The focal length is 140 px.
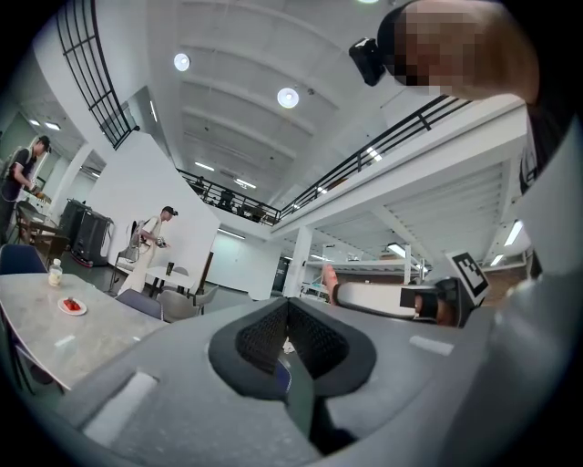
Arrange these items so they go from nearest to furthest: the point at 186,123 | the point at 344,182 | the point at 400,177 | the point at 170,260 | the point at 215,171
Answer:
the point at 400,177 → the point at 344,182 → the point at 170,260 → the point at 186,123 → the point at 215,171

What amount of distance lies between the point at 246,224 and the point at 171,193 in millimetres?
2643

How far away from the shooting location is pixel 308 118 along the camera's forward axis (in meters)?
4.105

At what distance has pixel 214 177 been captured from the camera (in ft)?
25.850

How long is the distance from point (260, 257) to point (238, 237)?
4.260 ft

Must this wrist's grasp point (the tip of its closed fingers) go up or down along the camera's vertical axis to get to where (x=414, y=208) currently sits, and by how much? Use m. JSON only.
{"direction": "up", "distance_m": 0.462}

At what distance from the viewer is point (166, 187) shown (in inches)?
104.00

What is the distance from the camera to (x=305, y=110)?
12.698 feet

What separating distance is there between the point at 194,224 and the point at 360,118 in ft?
16.664

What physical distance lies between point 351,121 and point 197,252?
5215 mm

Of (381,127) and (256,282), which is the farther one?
(256,282)

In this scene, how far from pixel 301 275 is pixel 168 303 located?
7.437 ft

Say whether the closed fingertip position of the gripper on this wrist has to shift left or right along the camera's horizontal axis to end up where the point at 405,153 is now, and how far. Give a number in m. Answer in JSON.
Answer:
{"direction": "right", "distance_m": 1.367}

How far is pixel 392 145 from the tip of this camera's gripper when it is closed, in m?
3.044

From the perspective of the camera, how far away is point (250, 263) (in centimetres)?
577.0

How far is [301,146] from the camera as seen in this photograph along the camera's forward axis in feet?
17.415

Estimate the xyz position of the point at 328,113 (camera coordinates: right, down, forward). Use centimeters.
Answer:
(132.0, -407.3, 379.0)

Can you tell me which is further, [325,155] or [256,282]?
[256,282]

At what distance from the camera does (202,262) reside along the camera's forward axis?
276.9 centimetres

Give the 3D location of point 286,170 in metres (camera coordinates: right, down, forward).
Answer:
(-0.179, -3.134, 6.637)

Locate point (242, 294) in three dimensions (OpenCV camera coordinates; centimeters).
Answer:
(-195.0, 257.8, 524.4)

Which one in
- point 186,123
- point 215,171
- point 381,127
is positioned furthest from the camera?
point 215,171

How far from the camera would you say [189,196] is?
2906mm

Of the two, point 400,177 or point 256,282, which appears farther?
point 256,282

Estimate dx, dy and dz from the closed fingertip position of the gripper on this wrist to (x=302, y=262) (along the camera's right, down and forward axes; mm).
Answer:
(260, 581, 2710)

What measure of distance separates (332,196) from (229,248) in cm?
483.3

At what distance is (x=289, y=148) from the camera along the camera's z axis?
551.2 centimetres
